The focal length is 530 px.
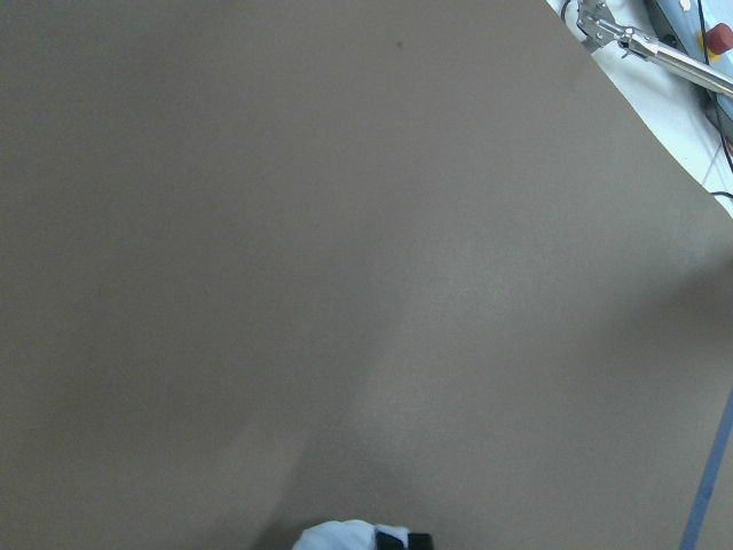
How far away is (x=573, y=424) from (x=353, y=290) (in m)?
0.127

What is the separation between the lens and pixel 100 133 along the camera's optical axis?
0.612 ft

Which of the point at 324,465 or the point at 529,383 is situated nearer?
the point at 324,465

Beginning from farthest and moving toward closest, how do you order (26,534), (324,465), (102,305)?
(324,465), (102,305), (26,534)

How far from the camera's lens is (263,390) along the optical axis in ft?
0.629

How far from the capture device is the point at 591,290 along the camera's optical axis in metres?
0.280

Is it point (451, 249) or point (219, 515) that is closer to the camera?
point (219, 515)

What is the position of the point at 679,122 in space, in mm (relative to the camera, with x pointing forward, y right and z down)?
(542, 319, -160)

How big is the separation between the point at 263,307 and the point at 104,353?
2.17 inches

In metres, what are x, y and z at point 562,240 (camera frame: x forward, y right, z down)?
(0.280, 0.103, -0.020)

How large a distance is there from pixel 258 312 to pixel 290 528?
0.251ft

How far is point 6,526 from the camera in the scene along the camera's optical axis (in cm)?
15.0

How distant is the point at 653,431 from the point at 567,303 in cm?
8.3

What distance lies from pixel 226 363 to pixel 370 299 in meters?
0.064

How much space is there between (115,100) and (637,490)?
290 millimetres

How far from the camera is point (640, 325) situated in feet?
0.958

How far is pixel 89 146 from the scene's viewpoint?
0.603ft

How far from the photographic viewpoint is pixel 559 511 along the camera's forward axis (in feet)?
0.782

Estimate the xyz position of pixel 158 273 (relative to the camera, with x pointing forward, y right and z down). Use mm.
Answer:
(185, -72, -2)

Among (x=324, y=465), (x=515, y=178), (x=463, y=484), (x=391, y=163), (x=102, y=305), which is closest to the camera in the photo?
(x=102, y=305)

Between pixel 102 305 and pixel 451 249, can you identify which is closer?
pixel 102 305

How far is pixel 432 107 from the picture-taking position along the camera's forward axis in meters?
0.260

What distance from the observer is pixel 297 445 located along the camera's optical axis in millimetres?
192
